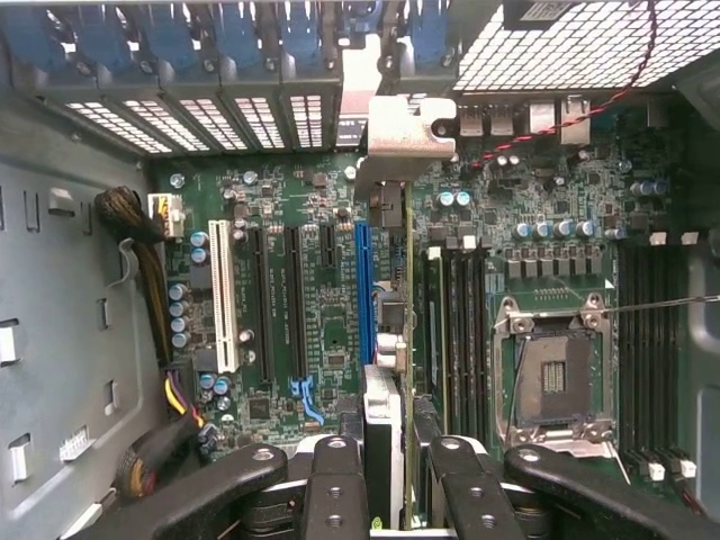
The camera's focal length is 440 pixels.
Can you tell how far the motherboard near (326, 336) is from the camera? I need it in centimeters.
Around 26.4 cm.
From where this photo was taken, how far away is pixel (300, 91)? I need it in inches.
It's roughly 6.3 in from the lens.
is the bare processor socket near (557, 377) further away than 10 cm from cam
Yes.
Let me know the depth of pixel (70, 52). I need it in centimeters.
Its depth is about 14.0 cm.
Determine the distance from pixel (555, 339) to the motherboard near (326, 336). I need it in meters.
roughly 0.141 m
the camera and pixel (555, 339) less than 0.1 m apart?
No.
